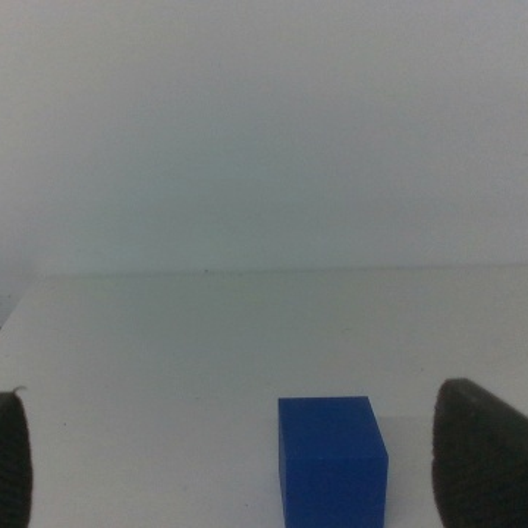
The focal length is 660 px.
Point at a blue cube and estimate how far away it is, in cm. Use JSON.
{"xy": [332, 449], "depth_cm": 32.0}
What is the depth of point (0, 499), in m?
0.105
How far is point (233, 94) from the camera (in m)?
0.577
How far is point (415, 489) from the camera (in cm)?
37.2
